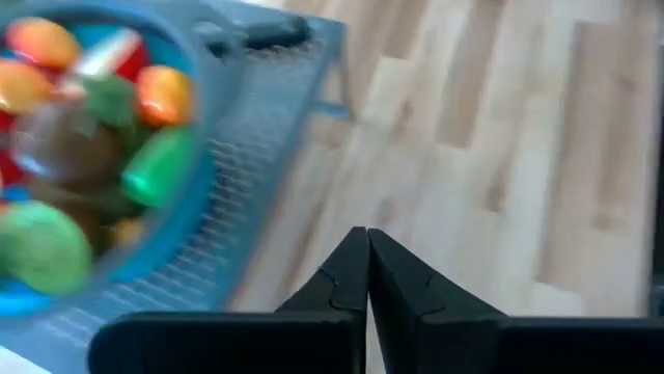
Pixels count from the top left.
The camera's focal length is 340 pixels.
- I'm the arm. In my wrist camera, how far is the orange fruit near (26, 87) above or below where I'm pointing in centimetres? Roughly is fine. Answer in a sentence.
- Go 4 cm up.
- Is the orange fruit near (26, 87) positioned to the left or right of the gripper in this frame? Tell me briefly.
- Left, no doubt.
- How far does the hand need to go straight ahead to be even with the orange fruit near (26, 87) in centimetres? Roughly is fine. Tell me briefly.
- Still 11 cm.
